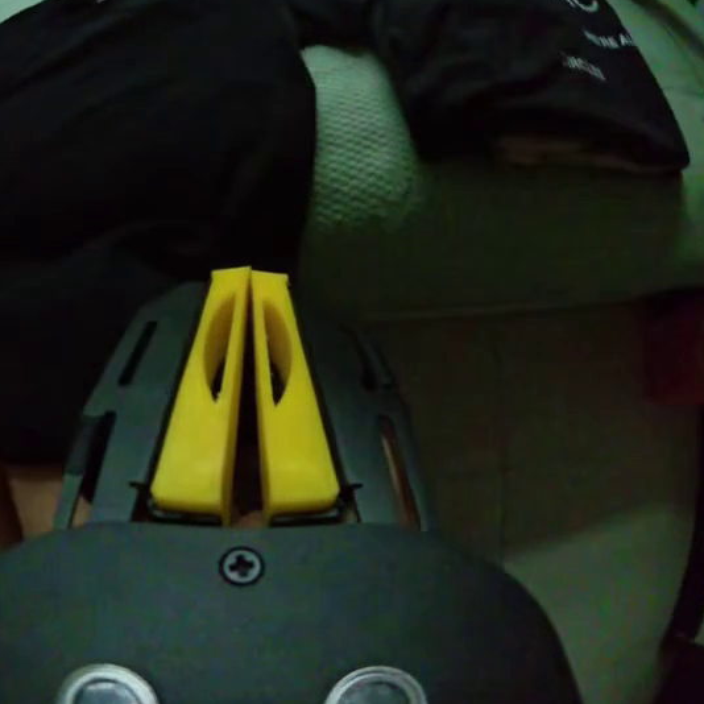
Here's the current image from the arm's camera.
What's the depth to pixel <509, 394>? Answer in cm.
78.3 centimeters

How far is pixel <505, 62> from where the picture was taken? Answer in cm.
20.8 centimeters

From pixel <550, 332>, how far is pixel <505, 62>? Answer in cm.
71.5 centimeters

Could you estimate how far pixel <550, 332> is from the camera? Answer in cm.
81.6 centimeters

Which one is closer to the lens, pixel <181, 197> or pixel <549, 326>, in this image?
pixel <181, 197>

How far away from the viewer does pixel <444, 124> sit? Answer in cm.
21.7 centimeters

